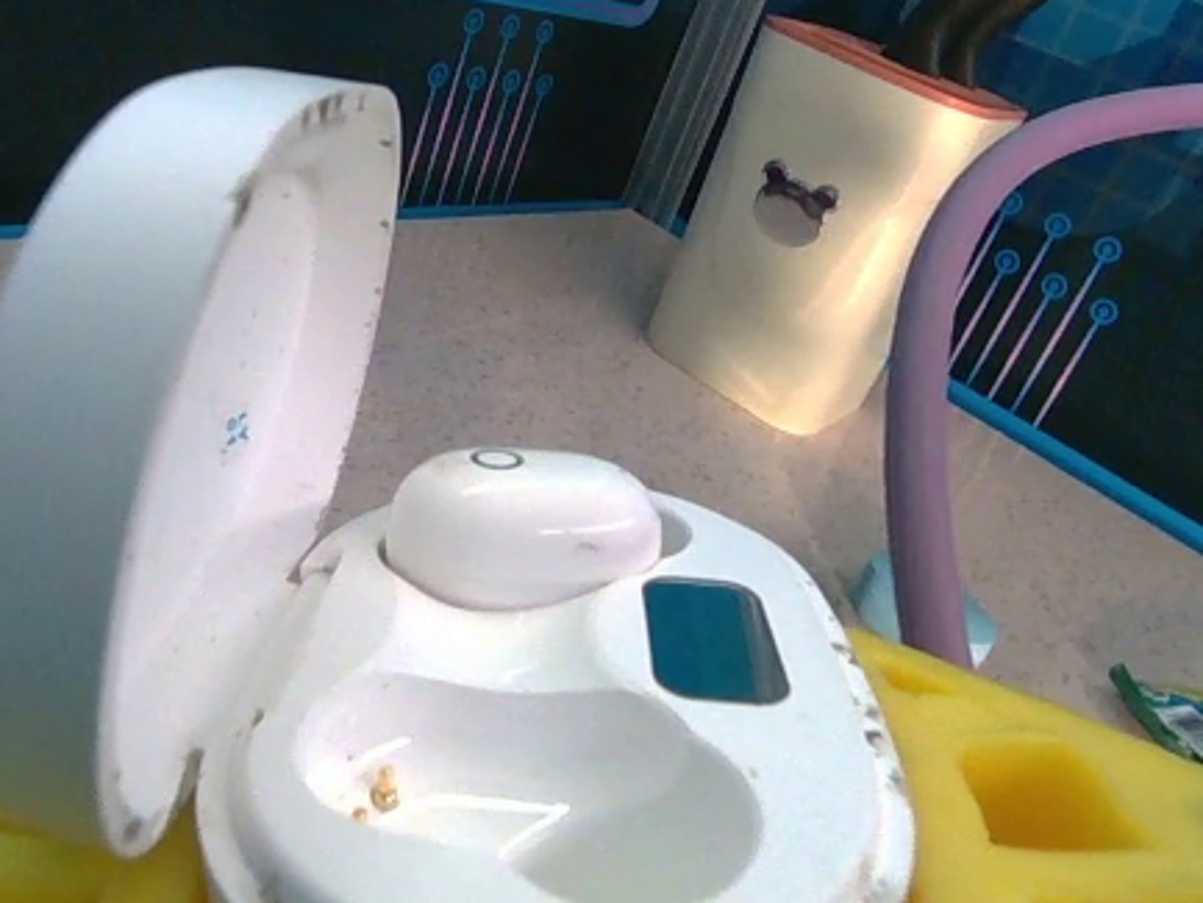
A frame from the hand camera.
If a radar at the camera scanned the scene, which of the lid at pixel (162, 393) or the seated earbud at pixel (495, 532) would give the shorter echo delay? -> the lid
Would an on-camera flash light the seated earbud at pixel (495, 532) less strongly than the lid? -> yes
Suppose the robot picks up the lid, then the seated earbud at pixel (495, 532). Which way does its hand move between the picks, right or left? -> right
If only the right half of the picture were blacked out, would the lid be mostly blacked out too? -> no
